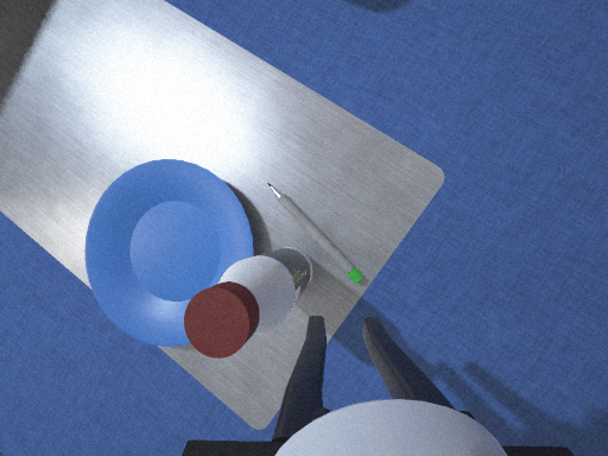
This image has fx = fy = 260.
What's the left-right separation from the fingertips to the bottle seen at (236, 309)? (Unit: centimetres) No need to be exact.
Left: 5 cm
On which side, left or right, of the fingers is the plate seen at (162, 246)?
Left
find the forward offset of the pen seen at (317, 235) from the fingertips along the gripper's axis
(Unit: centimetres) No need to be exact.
About 12 cm
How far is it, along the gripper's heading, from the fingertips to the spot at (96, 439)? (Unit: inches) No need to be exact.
About 4 in
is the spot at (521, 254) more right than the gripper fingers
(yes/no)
Yes
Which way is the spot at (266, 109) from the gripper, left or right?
Left
